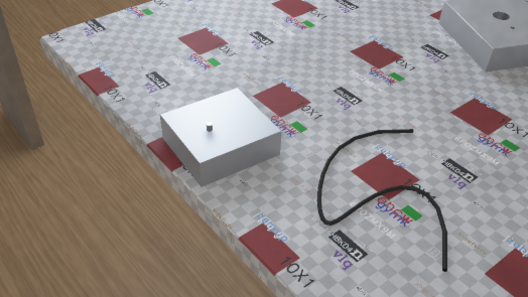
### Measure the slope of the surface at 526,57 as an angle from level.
90 degrees

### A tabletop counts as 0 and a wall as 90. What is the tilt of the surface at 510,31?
1 degree

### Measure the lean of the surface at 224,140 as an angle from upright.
90 degrees

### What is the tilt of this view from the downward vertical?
49 degrees

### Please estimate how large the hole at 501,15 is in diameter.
2.3cm

